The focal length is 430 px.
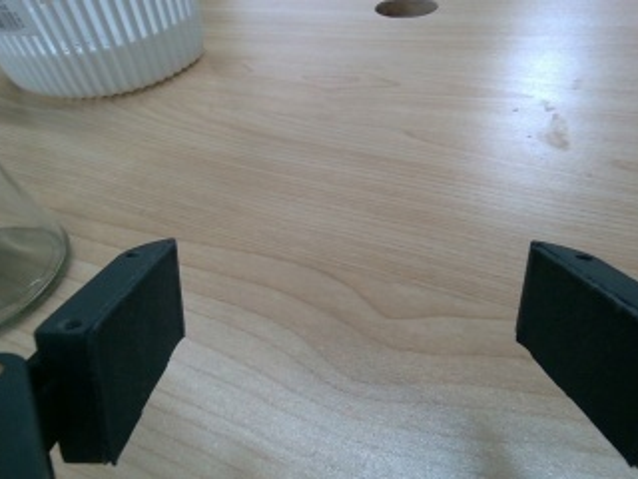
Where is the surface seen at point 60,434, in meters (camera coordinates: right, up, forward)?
(-0.040, -0.030, 0.066)

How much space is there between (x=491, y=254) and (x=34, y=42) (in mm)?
272

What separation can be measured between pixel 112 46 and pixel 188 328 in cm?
19.7

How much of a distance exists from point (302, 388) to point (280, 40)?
0.896 feet

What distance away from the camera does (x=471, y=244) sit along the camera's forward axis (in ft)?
0.538

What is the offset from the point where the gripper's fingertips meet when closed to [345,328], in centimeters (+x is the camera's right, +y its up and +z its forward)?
(0.2, -2.3, 3.0)

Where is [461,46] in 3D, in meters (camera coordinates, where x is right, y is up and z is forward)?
(0.095, 0.128, 0.288)

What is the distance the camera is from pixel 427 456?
0.370 feet

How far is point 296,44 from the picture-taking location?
1.032 ft

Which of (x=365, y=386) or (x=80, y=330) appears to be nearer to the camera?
(x=80, y=330)

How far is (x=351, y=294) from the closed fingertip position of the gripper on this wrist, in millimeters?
41

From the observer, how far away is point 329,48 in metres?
0.304

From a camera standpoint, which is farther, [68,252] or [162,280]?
[68,252]

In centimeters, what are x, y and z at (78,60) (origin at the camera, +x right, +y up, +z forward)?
(-14.4, 10.7, 25.5)

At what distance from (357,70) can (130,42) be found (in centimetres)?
14.0

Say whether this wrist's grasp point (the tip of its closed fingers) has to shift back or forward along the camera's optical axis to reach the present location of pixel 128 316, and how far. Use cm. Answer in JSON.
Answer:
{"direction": "back", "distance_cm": 3.8}

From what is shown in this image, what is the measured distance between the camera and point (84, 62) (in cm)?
25.7

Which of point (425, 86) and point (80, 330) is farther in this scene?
point (425, 86)

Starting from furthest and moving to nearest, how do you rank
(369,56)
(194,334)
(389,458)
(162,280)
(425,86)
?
(369,56) > (425,86) > (194,334) > (389,458) > (162,280)

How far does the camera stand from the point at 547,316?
89mm

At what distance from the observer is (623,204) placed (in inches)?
6.77

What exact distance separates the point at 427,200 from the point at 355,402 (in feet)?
0.305

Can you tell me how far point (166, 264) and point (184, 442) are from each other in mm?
59

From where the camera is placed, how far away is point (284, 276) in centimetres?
16.0

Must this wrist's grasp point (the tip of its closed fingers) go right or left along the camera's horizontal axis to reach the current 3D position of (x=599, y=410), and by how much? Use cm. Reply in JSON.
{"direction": "right", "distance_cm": 4.2}

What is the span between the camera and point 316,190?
19.3 cm

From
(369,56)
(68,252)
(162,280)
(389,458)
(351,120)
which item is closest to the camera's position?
(162,280)
